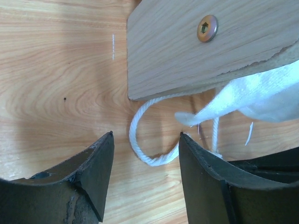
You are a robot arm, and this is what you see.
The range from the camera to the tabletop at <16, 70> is 0.138 metres.
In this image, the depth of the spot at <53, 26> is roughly 0.152 metres.
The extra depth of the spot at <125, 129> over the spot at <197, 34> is 0.073 metres.
